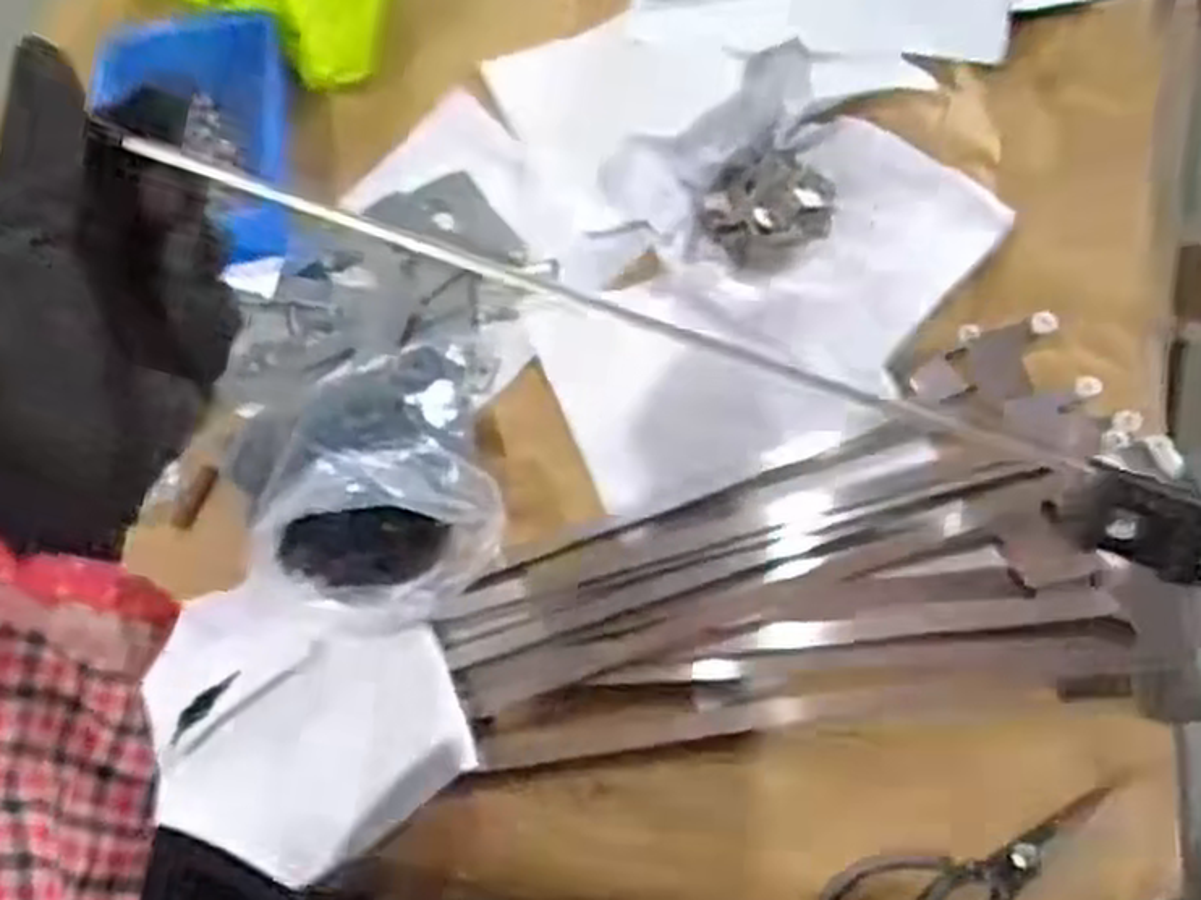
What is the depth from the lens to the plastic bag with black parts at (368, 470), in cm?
72.9
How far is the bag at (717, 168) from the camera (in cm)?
84.7
